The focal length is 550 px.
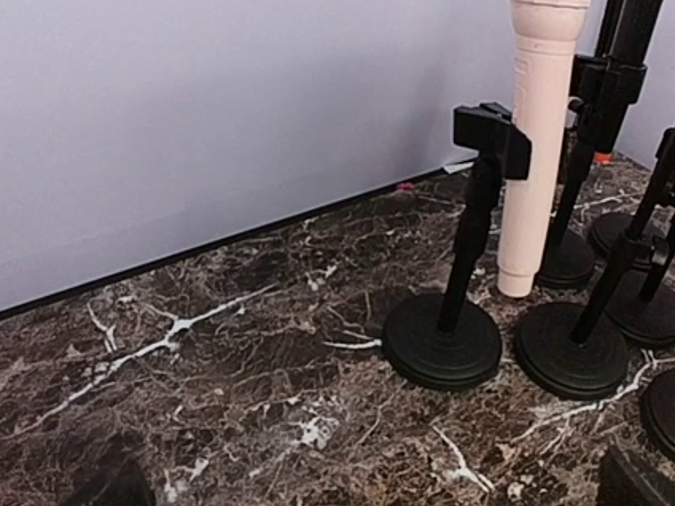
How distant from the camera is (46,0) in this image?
1.200 feet

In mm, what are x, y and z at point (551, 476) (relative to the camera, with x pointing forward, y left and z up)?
(378, -163, -176)

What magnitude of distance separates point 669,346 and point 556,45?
367 millimetres

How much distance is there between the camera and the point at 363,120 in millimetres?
635

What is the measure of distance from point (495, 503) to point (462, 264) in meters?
0.185

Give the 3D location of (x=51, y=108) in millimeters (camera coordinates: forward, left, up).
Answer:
(421, 250, 120)

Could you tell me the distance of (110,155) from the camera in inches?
18.90

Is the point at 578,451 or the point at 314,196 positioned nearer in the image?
the point at 578,451

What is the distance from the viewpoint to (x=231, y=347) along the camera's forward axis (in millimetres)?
469

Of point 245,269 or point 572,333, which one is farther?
point 245,269

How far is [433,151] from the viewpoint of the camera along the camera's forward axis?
2.426 feet

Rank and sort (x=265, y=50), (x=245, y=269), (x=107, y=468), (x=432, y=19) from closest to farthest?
(x=107, y=468)
(x=265, y=50)
(x=245, y=269)
(x=432, y=19)

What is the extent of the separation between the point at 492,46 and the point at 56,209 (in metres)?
0.580

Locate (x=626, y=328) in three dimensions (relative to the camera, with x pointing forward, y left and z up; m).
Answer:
(0.487, -0.284, -0.079)

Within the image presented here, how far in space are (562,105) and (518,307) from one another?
0.901ft

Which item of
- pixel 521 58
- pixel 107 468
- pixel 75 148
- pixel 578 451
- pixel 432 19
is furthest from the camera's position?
pixel 432 19

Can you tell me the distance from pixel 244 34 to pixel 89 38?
149 mm

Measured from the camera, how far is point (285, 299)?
1.712 ft

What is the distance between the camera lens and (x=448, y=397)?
0.441 metres

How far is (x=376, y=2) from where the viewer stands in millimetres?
549

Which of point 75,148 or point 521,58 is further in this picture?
point 75,148

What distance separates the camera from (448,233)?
62.1cm

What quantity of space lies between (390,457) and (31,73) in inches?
16.62
